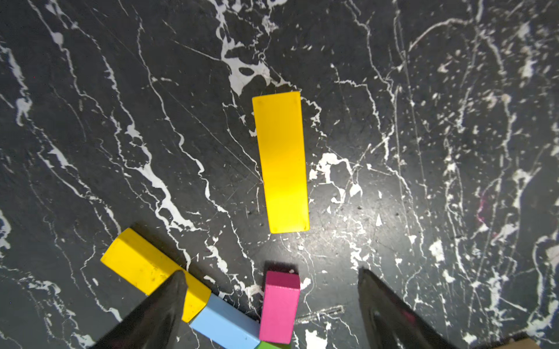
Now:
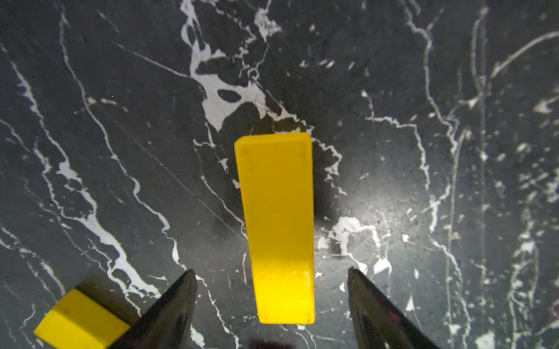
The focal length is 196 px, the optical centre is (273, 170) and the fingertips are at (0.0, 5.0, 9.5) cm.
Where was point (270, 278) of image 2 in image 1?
[277, 193]
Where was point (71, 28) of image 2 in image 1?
[145, 32]
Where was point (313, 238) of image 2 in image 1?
[305, 169]
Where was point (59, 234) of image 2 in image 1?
[121, 182]
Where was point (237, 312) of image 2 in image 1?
[252, 239]
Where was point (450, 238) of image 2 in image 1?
[399, 164]
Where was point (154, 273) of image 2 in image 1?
[191, 209]
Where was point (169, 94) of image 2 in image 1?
[206, 72]
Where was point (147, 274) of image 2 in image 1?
[185, 210]
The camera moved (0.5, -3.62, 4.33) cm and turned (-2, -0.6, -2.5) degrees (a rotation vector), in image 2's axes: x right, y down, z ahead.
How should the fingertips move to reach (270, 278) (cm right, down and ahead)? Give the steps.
In image 1: (277, 193)
Lens distortion: small
Without the rotation = (277, 193) rotated by (2, 0.6, 2.5) degrees = (278, 186)
Parallax in y = 186 - 278 = -92 px
Pixels from centre = 186 - 170 = 16 px
Depth = (focal length * move down - pixels from centre * move ahead) / parallax = (196 * (-3.62) - 16 * 4.33) / (-92) = (-709.52 - 69.28) / (-92) = -778.8 / (-92) = 8.5 cm
Right of the camera: about -0.1 cm
Down from the camera: about 4.4 cm
From the fingertips = (right, down, depth) - fingertips = (-0.1, 4.4, 8.5) - (0.0, 5.0, 9.5) = (-0.1, -0.6, -1.0) cm
Would closing now pinch that exact spot? maybe
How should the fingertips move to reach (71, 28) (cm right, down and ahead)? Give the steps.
In image 1: (145, 32)
Lens distortion: small
Without the rotation = (145, 32) rotated by (2, 0.6, 2.5) degrees = (151, 17)
Parallax in x = 151 - 71 = 80 px
Pixels from centre = 151 - 273 = -122 px
Depth = (focal length * move right - pixels from centre * move ahead) / parallax = (196 * 0.5 - (-122) * 4.33) / 80 = (98 - (-528.26)) / 80 = 626.26 / 80 = 7.8 cm
Right of the camera: about -8.1 cm
Down from the camera: about -5.3 cm
From the fingertips = (right, down, depth) - fingertips = (-8.1, -5.3, 7.8) - (0.0, 5.0, 9.5) = (-8.1, -10.3, -1.7) cm
Would closing now pinch that exact spot? no
